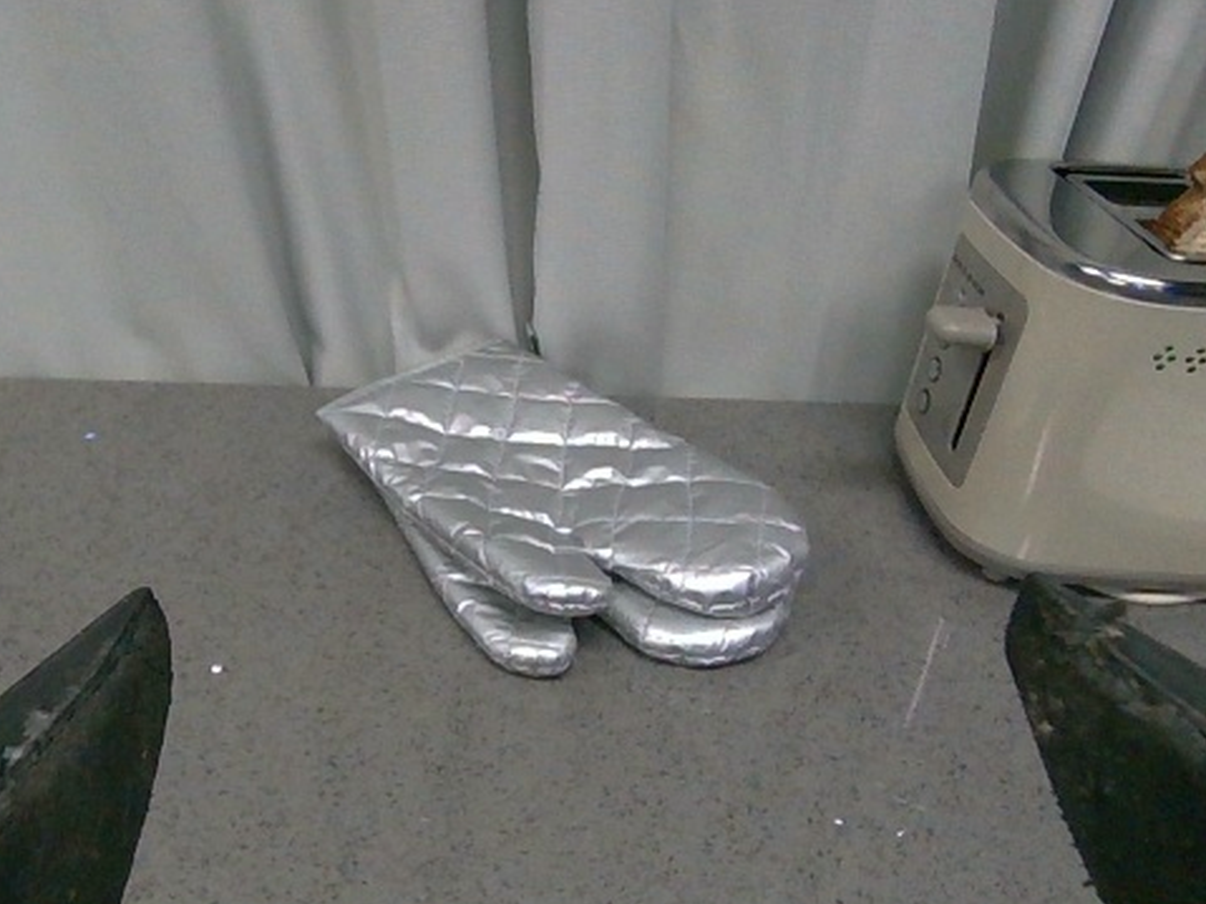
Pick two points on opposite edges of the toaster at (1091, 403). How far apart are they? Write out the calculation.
Real size ≈ 22.8 cm
Endpoints: (1091, 167), (1091, 585)
Apparent size = 585 - 167 = 418 px
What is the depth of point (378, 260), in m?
0.657
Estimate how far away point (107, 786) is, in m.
0.084
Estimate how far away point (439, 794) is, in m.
0.417
